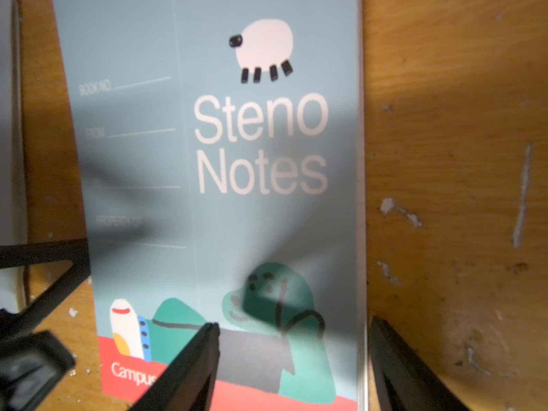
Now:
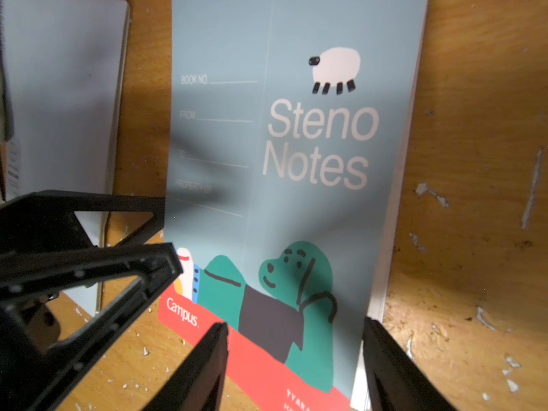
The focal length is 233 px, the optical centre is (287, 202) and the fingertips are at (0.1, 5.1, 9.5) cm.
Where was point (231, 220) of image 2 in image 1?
[173, 254]
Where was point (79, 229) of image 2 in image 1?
out of view
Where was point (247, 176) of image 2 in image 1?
[181, 198]
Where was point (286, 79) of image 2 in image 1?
[206, 70]
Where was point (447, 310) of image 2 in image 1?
[431, 354]
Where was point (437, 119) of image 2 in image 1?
[398, 116]
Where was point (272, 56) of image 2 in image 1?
[184, 44]
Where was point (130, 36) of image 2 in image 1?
[23, 38]
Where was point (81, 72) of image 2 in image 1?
out of view
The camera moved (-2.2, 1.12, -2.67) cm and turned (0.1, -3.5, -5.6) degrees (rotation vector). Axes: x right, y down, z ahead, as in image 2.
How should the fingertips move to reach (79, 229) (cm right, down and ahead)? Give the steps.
Match in image 1: out of view, so can't triangulate
Depth by eye: about 14.8 cm
Right of the camera = (x - centre x) * depth / focal length = (79 - 287) * 14.8 / 233 = -13.2 cm
Down from the camera = (y - centre y) * depth / focal length = (229 - 202) * 14.8 / 233 = 1.7 cm
Offset = (right, down, depth) - fingertips = (-13.2, 1.7, 14.8) - (0.1, 5.1, 9.5) = (-13.3, -3.4, 5.3) cm
Between the fingers? no
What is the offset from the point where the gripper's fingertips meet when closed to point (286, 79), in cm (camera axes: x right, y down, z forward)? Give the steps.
Match in image 1: (206, 70)
Lens distortion: small
With the camera's turn undone = (206, 70) rotated by (-0.1, 3.5, 5.6) degrees = (235, 66)
Disparity in x = 235 - 286 = -51 px
Pixels from centre = 235 - 287 = -52 px
Depth = (focal length * move right - pixels from centre * move ahead) / disparity = (233 * (-2.2) - (-52) * (-2.67)) / (-51) = (-512.6 - 138.84) / (-51) = -651.44 / (-51) = 12.8 cm
Right of the camera: about 0.0 cm
Down from the camera: about -6.3 cm
Offset = (right, down, depth) - fingertips = (0.0, -6.3, 12.8) - (0.1, 5.1, 9.5) = (-0.1, -11.4, 3.3) cm
Between the fingers? no
